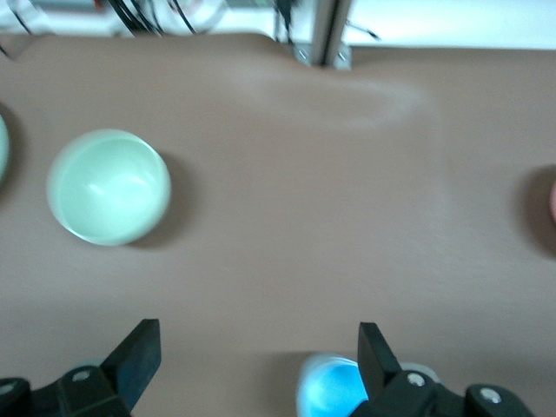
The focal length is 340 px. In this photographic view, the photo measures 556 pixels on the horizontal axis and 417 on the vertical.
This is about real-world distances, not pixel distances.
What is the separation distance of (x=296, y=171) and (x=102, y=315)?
30.8cm

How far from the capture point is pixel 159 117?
0.467m

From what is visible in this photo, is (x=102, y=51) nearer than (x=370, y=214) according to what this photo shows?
No

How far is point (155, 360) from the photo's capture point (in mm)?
146

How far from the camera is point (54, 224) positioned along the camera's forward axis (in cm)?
43.9

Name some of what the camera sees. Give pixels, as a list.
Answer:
- cup (334, 388)

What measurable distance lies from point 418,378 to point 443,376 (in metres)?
0.374

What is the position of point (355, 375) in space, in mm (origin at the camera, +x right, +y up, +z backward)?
(78, -171, -349)

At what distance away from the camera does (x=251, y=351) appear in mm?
412

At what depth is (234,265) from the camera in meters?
0.431

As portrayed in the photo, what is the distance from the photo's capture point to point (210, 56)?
0.486 m

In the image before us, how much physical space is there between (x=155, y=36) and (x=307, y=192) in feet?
1.060

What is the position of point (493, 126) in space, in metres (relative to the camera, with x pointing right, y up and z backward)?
(0.299, 0.121, -0.470)

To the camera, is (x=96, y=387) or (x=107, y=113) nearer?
(x=96, y=387)

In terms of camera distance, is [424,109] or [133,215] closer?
[133,215]

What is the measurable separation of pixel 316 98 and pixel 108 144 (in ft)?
0.925

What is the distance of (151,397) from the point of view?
401 mm

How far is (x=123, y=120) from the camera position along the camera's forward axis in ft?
1.530
